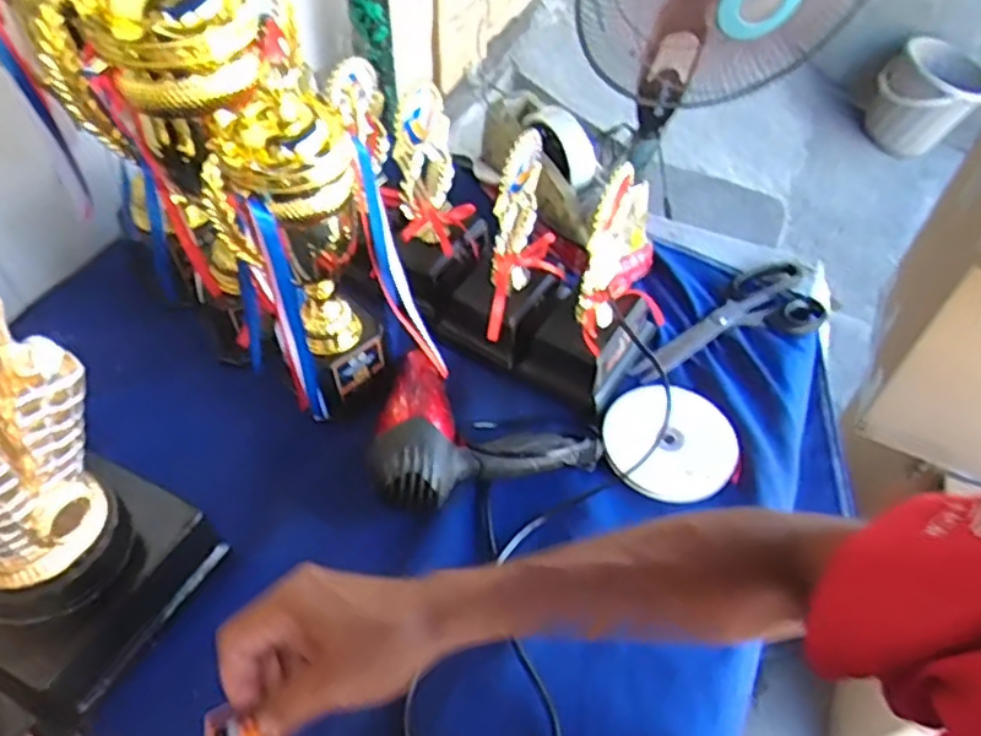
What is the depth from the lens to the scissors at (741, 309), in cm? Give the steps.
Edge pixels: (630, 371), (829, 311)
Actual span across the view ≈ 19.8 cm
Span in the image = √((829 − 630)² + (371 − 311)²) = 208 px
Focal length ≈ 740 px
Distance = focal length × actual span ÷ span in the image = 740 × 19.8 ÷ 208 = 70.4 cm
